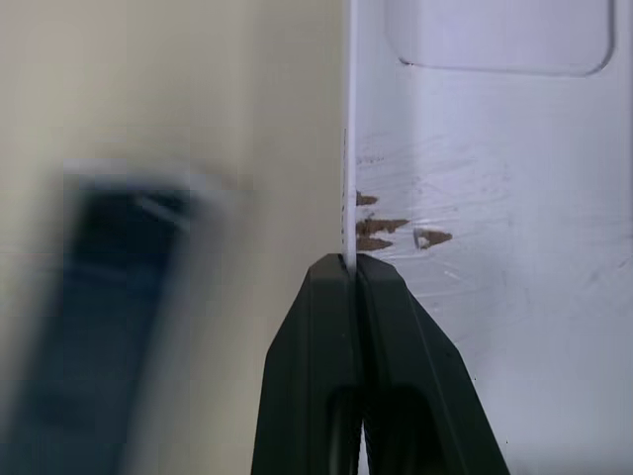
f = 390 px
How far away does the surface at (590, 295) sit from the point where this was shot?
1. 12.3 centimetres
2. 47.4 centimetres
3. 6.3 centimetres
4. 24.2 centimetres
1. 12.3 centimetres

Depth reading at the surface at (466, 187)?
1. 12.8 centimetres
2. 3.4 centimetres
3. 1.7 centimetres
4. 6.6 centimetres
1. 12.8 centimetres

Looking at this photo, what's the depth of the surface at (494, 142)?
1. 8.9 centimetres
2. 13.1 centimetres
2. 13.1 centimetres

What's the camera depth reading for the surface at (511, 190)?
1. 12.9 centimetres
2. 18.9 centimetres
3. 8.8 centimetres
4. 27.7 centimetres
1. 12.9 centimetres

what depth is the surface at (521, 108) at
1. 13.4 centimetres
2. 8.4 centimetres
3. 5.2 centimetres
4. 21.5 centimetres
1. 13.4 centimetres

distance from camera to the surface at (488, 105)?
1. 7.2 centimetres
2. 13.3 centimetres
2. 13.3 centimetres

the depth at the surface at (517, 326)?
1. 8.0 centimetres
2. 12.1 centimetres
3. 5.3 centimetres
4. 18.2 centimetres
2. 12.1 centimetres

Roughly how far is the surface at (517, 326) from the surface at (590, 295) in the actual scene?
1. 5.4 centimetres
2. 2.7 centimetres
2. 2.7 centimetres

